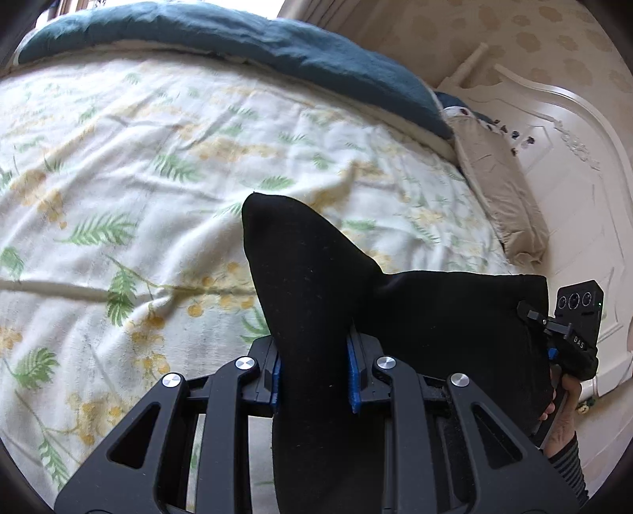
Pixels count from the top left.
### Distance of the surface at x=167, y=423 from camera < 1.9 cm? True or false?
false

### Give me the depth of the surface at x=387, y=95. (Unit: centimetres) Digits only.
45.6

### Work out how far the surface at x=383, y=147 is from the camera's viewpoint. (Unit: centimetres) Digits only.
40.8

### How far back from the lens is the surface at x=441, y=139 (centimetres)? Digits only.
57.5

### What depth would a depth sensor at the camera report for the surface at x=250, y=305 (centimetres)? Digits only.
15.1

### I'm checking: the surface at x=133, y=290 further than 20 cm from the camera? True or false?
false

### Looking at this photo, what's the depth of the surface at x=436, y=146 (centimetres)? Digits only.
57.1

